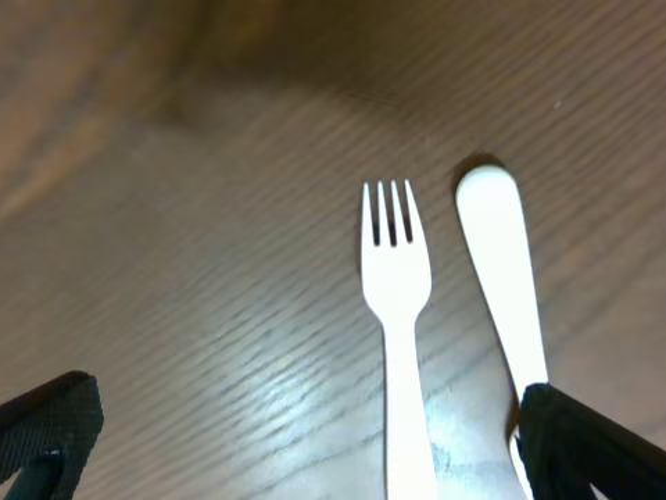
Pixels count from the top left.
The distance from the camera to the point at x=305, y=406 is 19.4 centimeters.
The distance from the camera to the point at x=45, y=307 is 18.2 centimeters.
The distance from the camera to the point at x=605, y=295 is 18.3 centimeters.
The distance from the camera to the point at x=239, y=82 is 16.3 centimeters.
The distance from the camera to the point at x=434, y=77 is 16.3 centimeters.
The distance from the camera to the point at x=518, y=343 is 18.7 centimeters.
